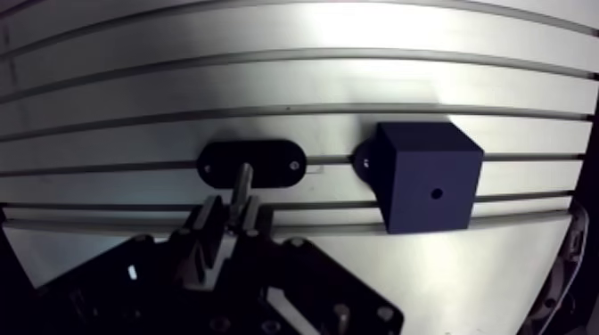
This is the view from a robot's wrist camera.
> Compare the depth of the spot at (324, 178) and the spot at (332, 62); which is closer to the camera?
spot at (332, 62)
> Compare the depth of the spot at (33, 167) and the spot at (146, 75); which is closer to the camera?
spot at (146, 75)
> How much distance separates the camera from the spot at (85, 47)? [centimeters] Just the number.
27.3
> distance from camera to the spot at (397, 105)? [centimeters] Just the number.
30.4
> What's the z-distance of the spot at (524, 44) from the camera? [centimeters] Just the number.
25.8
